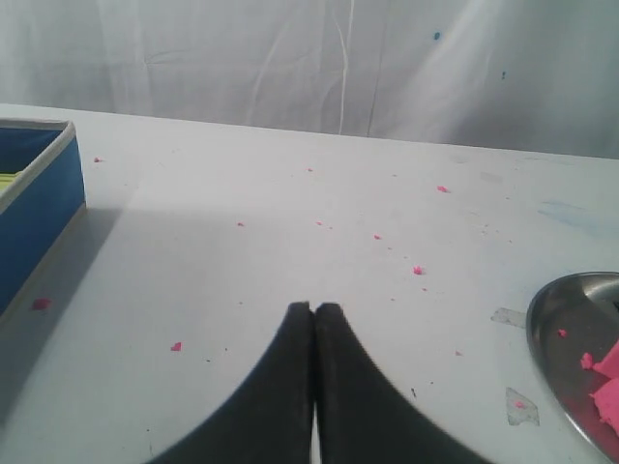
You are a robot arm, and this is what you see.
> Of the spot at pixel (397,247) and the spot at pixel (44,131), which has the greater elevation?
spot at pixel (44,131)
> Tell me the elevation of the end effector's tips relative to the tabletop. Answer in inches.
6.7
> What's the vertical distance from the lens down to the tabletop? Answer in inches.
10.1
